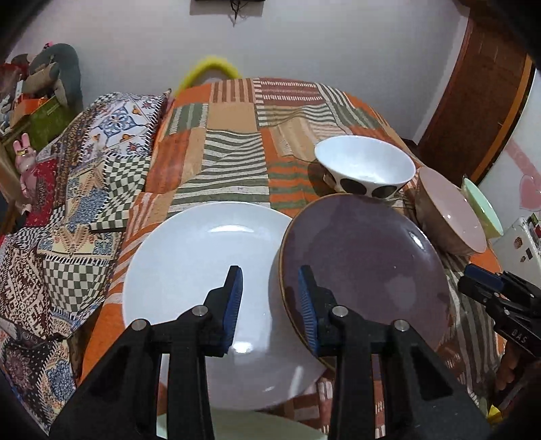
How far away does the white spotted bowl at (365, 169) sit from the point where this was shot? 0.297 m
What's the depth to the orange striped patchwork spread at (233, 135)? 0.418 m
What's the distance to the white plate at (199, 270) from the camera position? 0.173 m
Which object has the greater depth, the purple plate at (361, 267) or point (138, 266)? the purple plate at (361, 267)
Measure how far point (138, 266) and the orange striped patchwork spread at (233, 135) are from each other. 0.346 m
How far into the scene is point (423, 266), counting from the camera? 0.185 m
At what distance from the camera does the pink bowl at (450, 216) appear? 0.248 m
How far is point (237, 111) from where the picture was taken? 0.461 m
